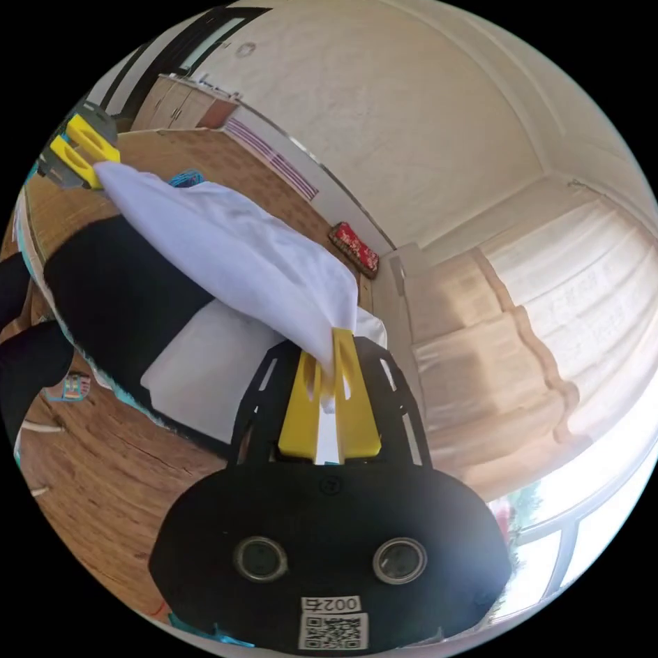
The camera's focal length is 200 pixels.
Query: Let me know the depth of the point at 406,305.
Result: Roughly 1.428m.
Query: Camera distance of the point at 414,357?
Result: Estimated at 1.097m.
Query: Camera-to-point at 432,211 range?
Result: Depth: 1.738m.
Query: Of the two, the point at 492,282 and the point at 484,345, which one is farther back?
Result: The point at 492,282 is further.
